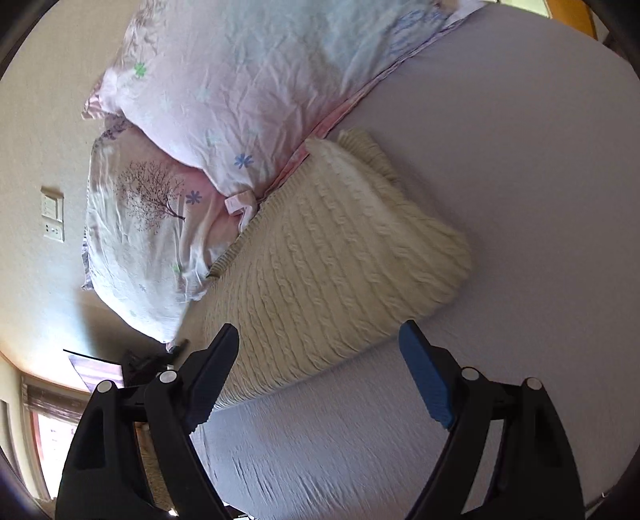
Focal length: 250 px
Operator: Of the surface at (x=490, y=438) and the surface at (x=499, y=196), which sits deeper in the scene?
Robot: the surface at (x=499, y=196)
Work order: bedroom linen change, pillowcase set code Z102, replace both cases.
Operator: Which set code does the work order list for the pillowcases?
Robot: The pillowcase set code is Z102.
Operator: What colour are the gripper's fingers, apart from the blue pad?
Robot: Black.
Operator: What's the camera's distance to the pale lilac bed sheet at (x=500, y=168) in centimetres?
Robot: 12.2 centimeters
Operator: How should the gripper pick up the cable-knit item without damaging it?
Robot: Pinch a thick fold of the knit gently and lift slowly so the stitches don't snag or stretch.
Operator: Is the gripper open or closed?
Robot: The gripper is open, with its two fingers spread apart.
